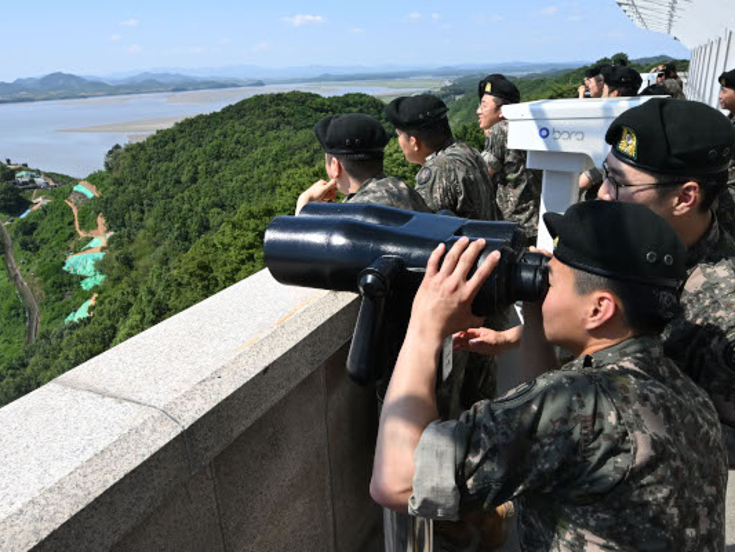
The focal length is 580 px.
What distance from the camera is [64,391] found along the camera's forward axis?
5.80ft

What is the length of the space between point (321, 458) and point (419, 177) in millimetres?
1886

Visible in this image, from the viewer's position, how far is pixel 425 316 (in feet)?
4.21

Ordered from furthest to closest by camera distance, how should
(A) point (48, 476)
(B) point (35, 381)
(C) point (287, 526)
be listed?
(B) point (35, 381), (C) point (287, 526), (A) point (48, 476)

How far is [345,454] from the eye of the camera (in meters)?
2.41

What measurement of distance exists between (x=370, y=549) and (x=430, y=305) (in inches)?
70.5

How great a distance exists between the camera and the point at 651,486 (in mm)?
1136

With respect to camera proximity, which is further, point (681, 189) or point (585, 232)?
point (681, 189)

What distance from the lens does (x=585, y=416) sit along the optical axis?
3.74 ft

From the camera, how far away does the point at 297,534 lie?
83.9 inches

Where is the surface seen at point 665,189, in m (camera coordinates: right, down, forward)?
(0.96, -0.28, 1.86)

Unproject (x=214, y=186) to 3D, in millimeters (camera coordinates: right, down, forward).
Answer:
(-18485, -10759, 71170)

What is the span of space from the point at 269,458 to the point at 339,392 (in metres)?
0.46

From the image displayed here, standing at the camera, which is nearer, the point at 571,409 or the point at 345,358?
the point at 571,409

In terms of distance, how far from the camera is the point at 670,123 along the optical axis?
184 centimetres

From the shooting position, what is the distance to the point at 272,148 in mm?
70430

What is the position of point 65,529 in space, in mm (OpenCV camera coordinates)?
(-592, 496, 1163)

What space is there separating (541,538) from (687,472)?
1.18ft

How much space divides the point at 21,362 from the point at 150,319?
37075 mm

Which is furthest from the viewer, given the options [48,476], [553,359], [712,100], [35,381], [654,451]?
[35,381]

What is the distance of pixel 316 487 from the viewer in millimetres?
2217

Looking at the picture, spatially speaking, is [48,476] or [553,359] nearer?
[48,476]

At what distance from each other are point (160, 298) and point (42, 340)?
131ft
